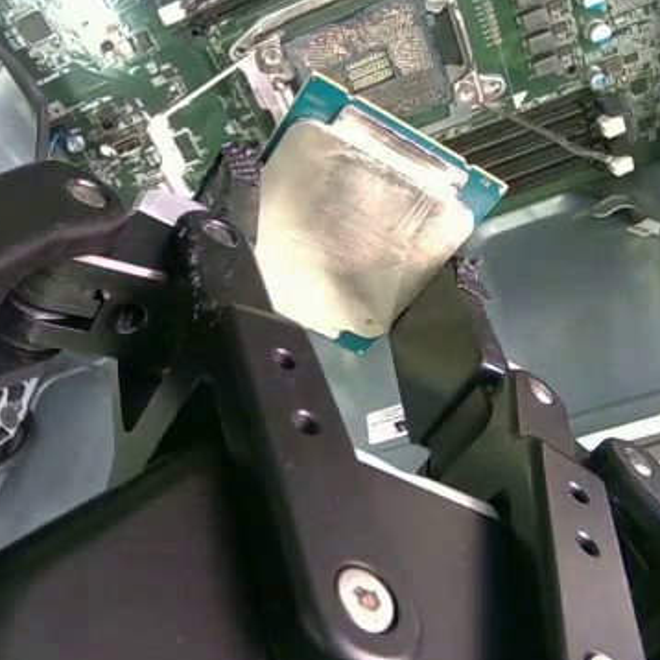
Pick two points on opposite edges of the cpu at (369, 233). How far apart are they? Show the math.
Real size: about 4.2 cm
Opposite edges: (260, 167), (433, 272)
Apparent size = sqrt((433 - 260)^2 + (272 - 167)^2) = 202 px
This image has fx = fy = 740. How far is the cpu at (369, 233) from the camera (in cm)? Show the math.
Distance = focal length * real size / apparent size = 740 * 4.2 / 202 = 15.4 cm
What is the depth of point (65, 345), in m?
0.102
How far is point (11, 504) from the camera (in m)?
0.336
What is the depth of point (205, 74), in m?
0.314
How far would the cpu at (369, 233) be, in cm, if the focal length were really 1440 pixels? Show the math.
Distance = focal length * real size / apparent size = 1440 * 4.2 / 202 = 29.9 cm
